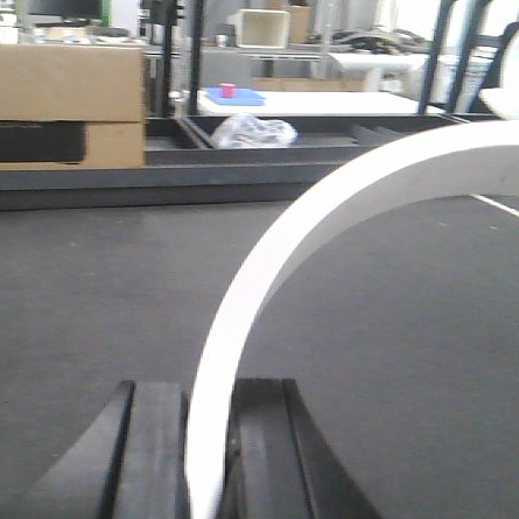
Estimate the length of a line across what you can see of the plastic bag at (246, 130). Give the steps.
Actual size ≈ 19.7 cm
Endpoints: (215, 131), (294, 129)
Apparent size = √((294 - 215)² + (131 - 129)²) = 79 px
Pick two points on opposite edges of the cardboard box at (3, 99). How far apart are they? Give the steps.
Actual size ≈ 22.5 cm
Endpoints: (3, 44), (3, 168)
Apparent size = 168 - 44 = 124 px
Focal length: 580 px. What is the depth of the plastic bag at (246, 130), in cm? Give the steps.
Depth = focal length · actual size / apparent size = 580 · 19.7 / 79 = 144.6 cm
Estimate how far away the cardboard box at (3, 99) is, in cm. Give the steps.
Depth = focal length · actual size / apparent size = 580 · 22.5 / 124 = 105.2 cm
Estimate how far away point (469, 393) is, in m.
0.628
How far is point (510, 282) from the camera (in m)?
0.874
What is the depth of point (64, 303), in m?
0.773
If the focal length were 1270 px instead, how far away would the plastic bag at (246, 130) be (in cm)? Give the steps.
Depth = focal length · actual size / apparent size = 1270 · 19.7 / 79 = 316.7 cm
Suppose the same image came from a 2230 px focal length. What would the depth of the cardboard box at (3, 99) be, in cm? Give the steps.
Depth = focal length · actual size / apparent size = 2230 · 22.5 / 124 = 404.6 cm
